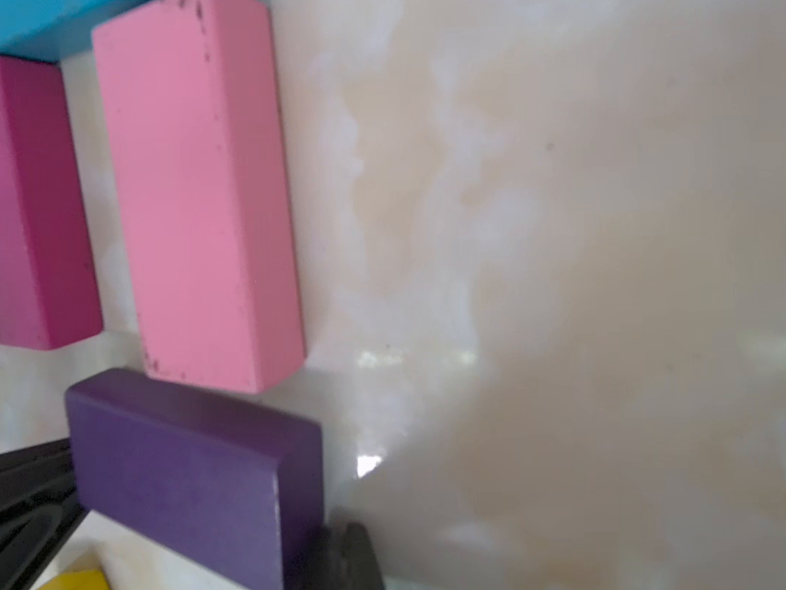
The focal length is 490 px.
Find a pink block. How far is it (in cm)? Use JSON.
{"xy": [187, 74], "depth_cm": 7.5}
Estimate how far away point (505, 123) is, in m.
0.069
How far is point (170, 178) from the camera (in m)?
0.081
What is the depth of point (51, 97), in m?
0.110
